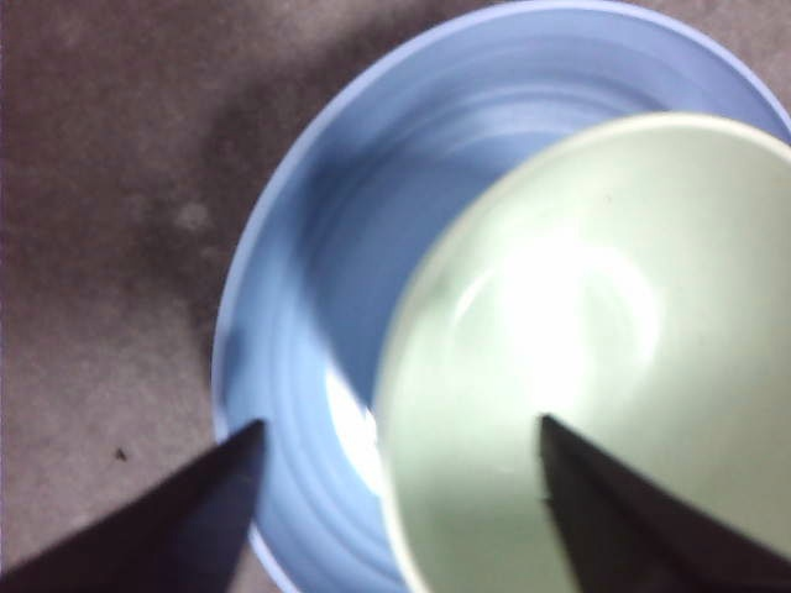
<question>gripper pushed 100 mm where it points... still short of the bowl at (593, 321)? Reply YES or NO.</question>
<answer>NO.</answer>
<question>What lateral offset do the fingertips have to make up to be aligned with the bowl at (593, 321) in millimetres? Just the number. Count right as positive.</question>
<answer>60</answer>
